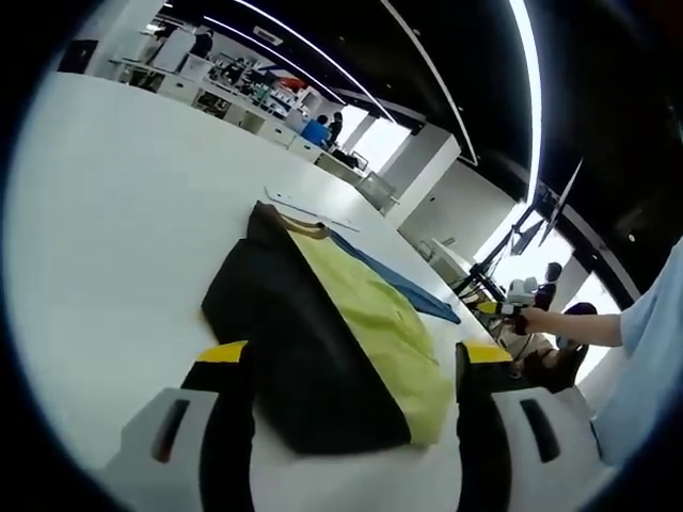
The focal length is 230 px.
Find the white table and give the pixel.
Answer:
(107,213)

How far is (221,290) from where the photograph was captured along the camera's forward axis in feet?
0.573

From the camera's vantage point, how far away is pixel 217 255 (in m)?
0.210

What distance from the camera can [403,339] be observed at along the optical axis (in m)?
0.264

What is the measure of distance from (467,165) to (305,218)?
536.8 centimetres

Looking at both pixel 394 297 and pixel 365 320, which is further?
pixel 394 297

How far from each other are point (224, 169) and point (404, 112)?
209.77 inches

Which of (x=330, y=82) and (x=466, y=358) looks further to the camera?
(x=330, y=82)

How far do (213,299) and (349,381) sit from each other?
13.7 centimetres

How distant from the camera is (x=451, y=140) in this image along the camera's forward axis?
390.0cm

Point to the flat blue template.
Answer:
(397, 285)

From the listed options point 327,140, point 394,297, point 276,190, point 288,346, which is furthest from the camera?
point 327,140

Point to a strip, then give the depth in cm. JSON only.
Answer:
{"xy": [315, 217], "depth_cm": 49.6}

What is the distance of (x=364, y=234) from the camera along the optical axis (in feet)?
2.105

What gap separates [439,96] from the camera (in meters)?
2.977

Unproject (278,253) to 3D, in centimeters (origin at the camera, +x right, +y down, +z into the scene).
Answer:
(-8.7, 0.4, 25.4)

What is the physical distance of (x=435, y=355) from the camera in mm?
340

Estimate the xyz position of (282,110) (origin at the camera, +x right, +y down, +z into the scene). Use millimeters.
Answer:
(-1745, -3475, 4635)

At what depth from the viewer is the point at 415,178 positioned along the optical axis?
13.499 feet

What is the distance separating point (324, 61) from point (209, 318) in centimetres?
581.3
